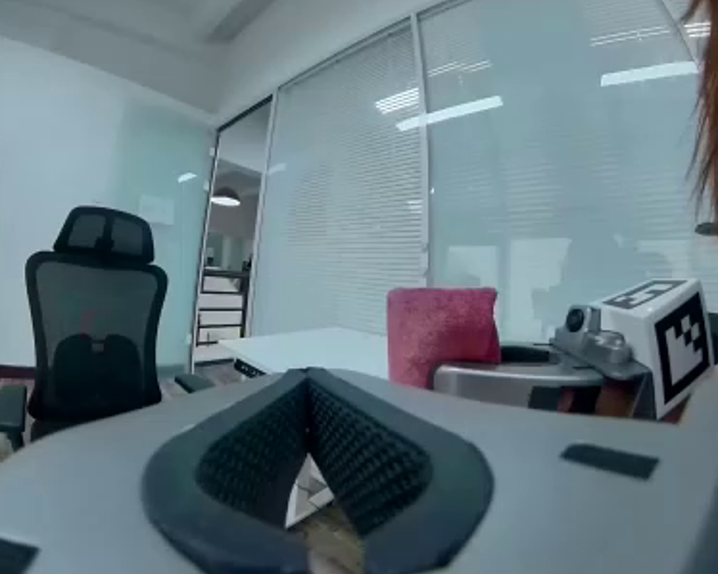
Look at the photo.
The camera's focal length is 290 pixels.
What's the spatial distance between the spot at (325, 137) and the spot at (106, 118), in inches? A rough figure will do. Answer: ~72 inches
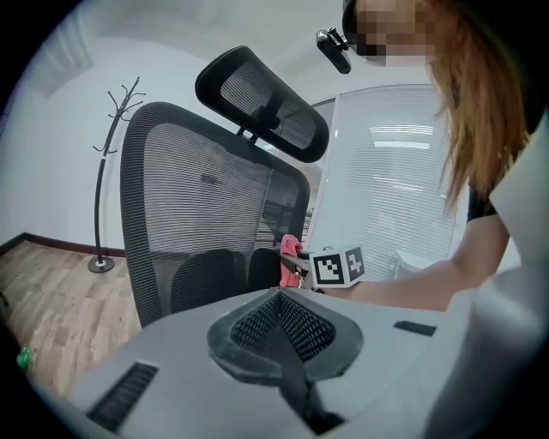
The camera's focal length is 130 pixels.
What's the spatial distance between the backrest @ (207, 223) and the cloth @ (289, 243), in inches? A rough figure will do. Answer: ~8 inches
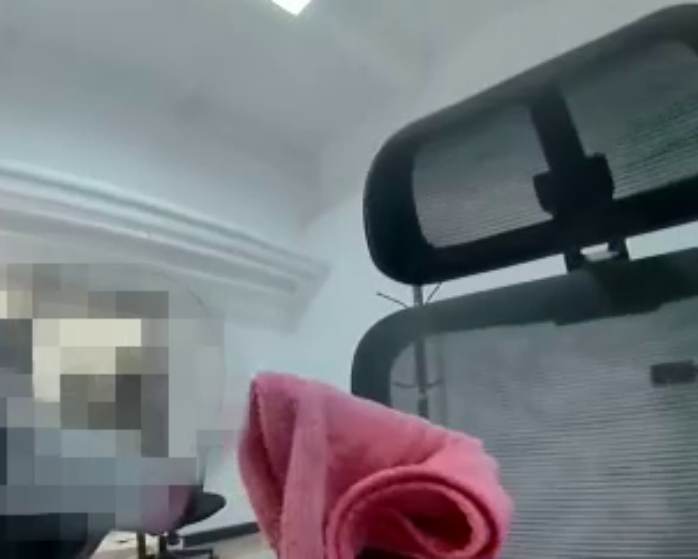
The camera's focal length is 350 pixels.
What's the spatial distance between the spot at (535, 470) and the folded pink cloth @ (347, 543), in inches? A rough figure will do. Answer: ~9 inches
